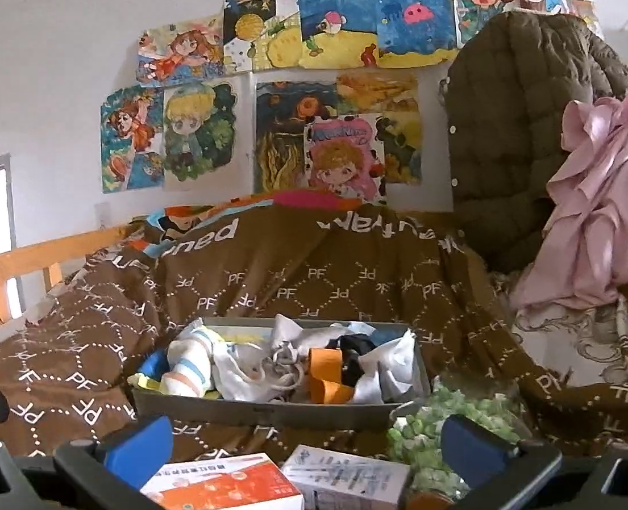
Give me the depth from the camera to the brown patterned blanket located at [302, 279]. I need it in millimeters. The brown patterned blanket located at [302, 279] sits about 796 mm away.
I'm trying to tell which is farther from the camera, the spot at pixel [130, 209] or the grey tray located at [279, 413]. Looks like the spot at pixel [130, 209].
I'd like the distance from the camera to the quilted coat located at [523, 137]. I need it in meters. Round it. Looks like 0.83 m.
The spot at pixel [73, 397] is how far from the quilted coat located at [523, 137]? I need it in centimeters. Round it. I'd say 95 cm.
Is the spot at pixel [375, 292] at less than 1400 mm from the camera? yes
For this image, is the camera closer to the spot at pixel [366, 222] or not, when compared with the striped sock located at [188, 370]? no
